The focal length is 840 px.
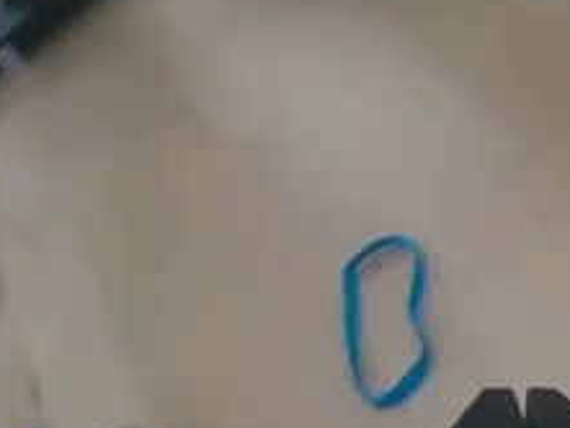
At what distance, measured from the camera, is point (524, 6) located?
37.7 centimetres

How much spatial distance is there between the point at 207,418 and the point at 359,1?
0.230 m

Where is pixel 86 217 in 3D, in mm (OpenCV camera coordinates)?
(-102, 3, 471)

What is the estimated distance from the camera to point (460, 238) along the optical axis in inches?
12.68

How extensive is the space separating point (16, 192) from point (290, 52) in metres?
0.186

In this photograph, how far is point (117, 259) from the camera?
0.436 meters

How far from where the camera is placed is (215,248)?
1.308 feet

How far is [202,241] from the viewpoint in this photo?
1.336 ft

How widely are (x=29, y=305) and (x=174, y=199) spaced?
0.092 m

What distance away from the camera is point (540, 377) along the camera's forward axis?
0.268m

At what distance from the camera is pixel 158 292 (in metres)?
0.404

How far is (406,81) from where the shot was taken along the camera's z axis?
392mm

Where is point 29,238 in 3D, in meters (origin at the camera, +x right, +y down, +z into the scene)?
(-0.135, 0.015, 0.489)

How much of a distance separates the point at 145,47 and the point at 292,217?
0.672ft

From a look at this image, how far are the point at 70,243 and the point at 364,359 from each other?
0.684 ft

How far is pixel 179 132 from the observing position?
1.537 ft

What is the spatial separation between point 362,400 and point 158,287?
0.137 metres

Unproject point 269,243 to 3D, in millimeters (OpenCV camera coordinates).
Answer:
(-5, 14, 380)
